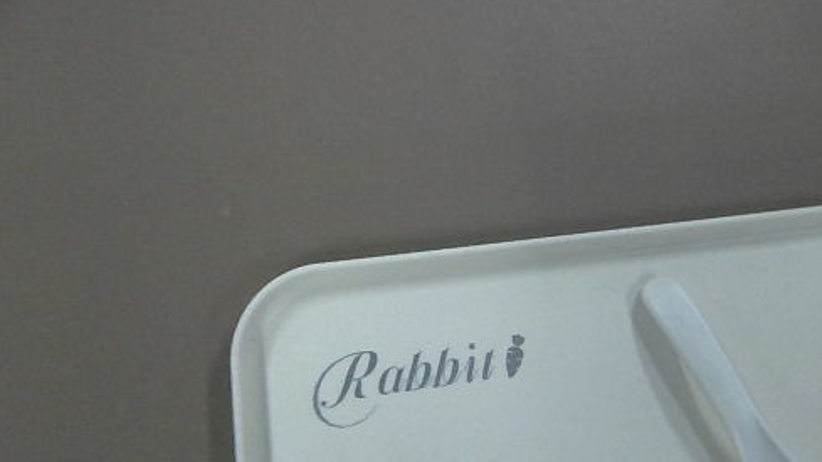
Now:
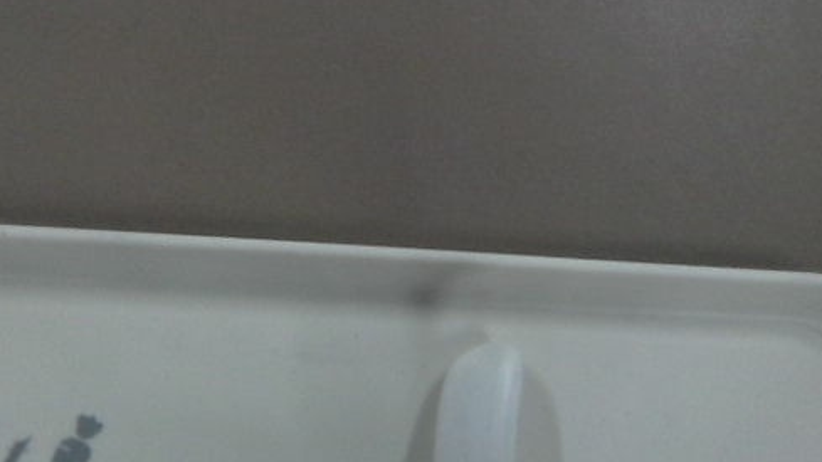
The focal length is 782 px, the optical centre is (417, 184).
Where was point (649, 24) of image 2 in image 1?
[734, 77]
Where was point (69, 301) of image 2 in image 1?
[490, 280]
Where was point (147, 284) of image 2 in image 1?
[524, 265]
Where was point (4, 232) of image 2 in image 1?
[459, 250]
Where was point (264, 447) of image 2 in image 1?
[601, 336]
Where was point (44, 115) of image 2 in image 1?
[445, 185]
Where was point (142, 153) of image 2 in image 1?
[498, 197]
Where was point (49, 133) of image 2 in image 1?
[450, 194]
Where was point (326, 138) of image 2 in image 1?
[586, 172]
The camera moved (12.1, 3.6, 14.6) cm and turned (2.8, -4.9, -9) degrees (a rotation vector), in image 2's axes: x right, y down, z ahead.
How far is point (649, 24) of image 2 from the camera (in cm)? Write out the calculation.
Match in image 1: (734, 77)
Lens distortion: small
Without the rotation = (734, 77) rotated by (-2.8, 4.9, 9) degrees = (824, 170)
Disparity in x = 824 - 649 = 175 px
Pixels from centre = 824 - 417 = 407 px
Depth = (focal length · move right - pixels from centre · move ahead) / disparity = (782 · 12.1 - 407 · 14.6) / 175 = (9462.2 - 5942.2) / 175 = 3520 / 175 = 20.1 cm
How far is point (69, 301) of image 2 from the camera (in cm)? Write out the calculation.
Match in image 1: (490, 280)
Lens distortion: small
Without the rotation = (490, 280) rotated by (-2.8, 4.9, 9) degrees = (539, 336)
Disparity in x = 539 - 69 = 470 px
Pixels from centre = 539 - 417 = 122 px
Depth = (focal length · move right - pixels from centre · move ahead) / disparity = (782 · 12.1 - 122 · 14.6) / 470 = (9462.2 - 1781.2) / 470 = 7681 / 470 = 16.3 cm
